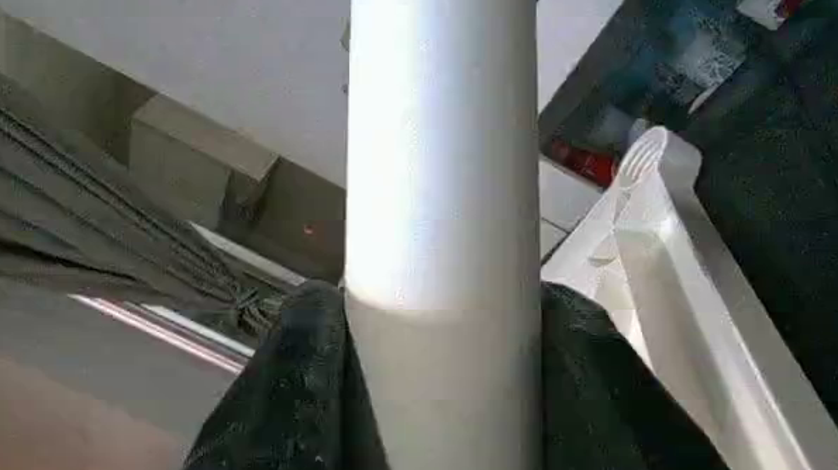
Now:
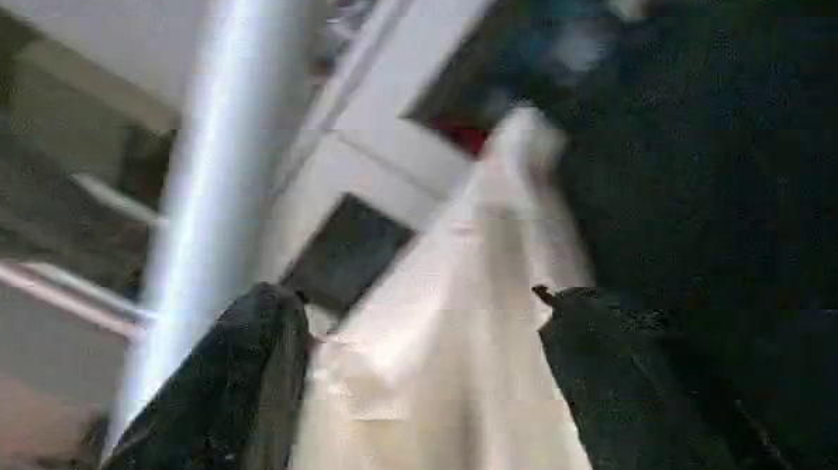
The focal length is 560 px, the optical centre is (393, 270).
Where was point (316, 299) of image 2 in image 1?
hidden
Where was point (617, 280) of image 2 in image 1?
[800, 307]
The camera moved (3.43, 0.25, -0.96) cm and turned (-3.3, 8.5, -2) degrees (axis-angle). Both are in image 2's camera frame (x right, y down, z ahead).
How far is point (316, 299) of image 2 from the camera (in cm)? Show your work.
Same point in image 1: hidden, so can't triangulate
Estimated depth ~ 86.4 cm
